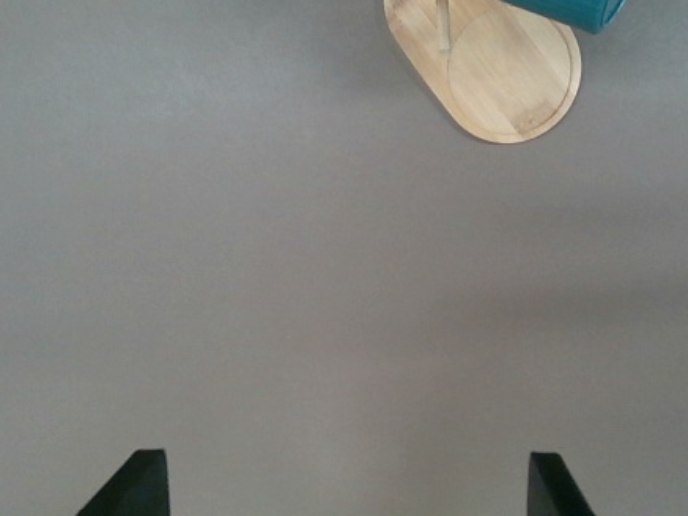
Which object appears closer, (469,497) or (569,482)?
(569,482)

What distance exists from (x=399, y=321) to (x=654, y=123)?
0.33 m

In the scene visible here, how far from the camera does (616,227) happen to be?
1.985 ft

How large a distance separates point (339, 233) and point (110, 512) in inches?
20.25

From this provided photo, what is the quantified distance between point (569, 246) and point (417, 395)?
226 mm

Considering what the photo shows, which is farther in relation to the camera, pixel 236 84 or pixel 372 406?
pixel 372 406

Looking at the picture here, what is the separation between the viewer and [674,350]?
2.053 ft

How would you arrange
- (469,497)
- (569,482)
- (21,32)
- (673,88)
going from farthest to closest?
(469,497) > (21,32) > (673,88) > (569,482)

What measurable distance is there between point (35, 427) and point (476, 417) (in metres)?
0.49

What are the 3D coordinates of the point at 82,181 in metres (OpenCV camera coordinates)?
(-0.266, -0.078, 0.642)

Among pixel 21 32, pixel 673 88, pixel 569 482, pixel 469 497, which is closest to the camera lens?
pixel 569 482

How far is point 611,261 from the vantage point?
2.010ft

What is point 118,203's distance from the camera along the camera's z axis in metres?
0.64

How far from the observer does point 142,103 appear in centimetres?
62.1

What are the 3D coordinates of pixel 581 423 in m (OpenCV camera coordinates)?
(0.261, 0.182, 0.651)

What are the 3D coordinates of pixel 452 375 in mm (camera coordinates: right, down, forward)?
(118, 126, 652)

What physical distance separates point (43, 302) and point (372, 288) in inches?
13.89

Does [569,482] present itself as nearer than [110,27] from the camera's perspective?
Yes

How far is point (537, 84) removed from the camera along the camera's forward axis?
574mm

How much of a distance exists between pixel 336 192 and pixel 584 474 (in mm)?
416

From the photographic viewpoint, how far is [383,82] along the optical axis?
1.957 feet

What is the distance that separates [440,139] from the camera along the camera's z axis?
603 millimetres

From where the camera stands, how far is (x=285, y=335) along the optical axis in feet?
2.16
